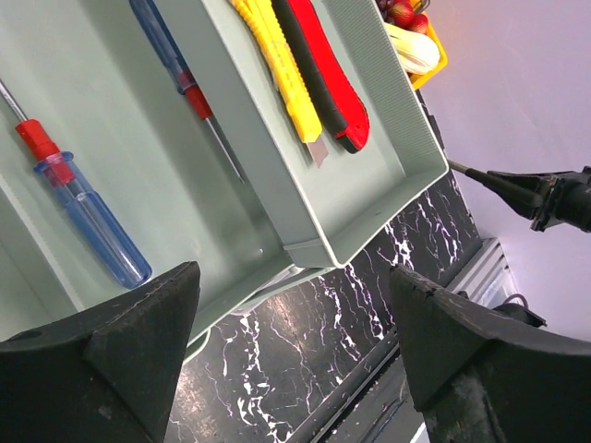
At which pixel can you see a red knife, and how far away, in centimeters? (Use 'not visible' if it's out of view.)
x=327, y=82, 27 cm
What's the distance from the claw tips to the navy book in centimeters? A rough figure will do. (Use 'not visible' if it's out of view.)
not visible
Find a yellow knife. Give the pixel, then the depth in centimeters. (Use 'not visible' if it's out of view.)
x=283, y=77, 26 cm
